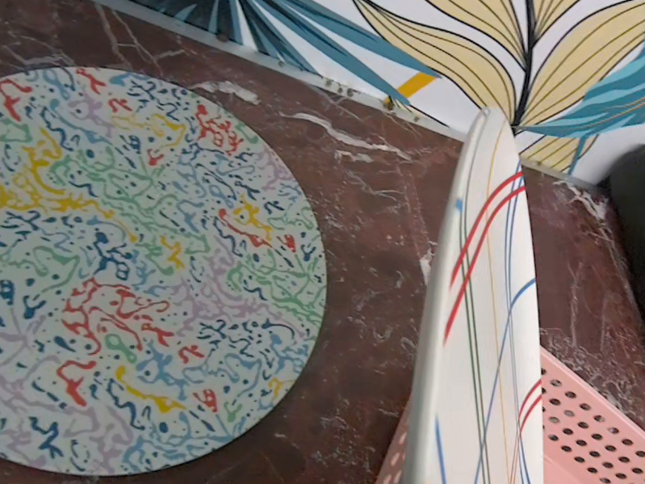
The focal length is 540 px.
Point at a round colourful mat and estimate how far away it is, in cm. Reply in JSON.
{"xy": [90, 268], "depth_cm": 32.5}
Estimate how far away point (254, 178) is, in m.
0.412
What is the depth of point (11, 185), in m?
0.322
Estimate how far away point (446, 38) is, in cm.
51.4
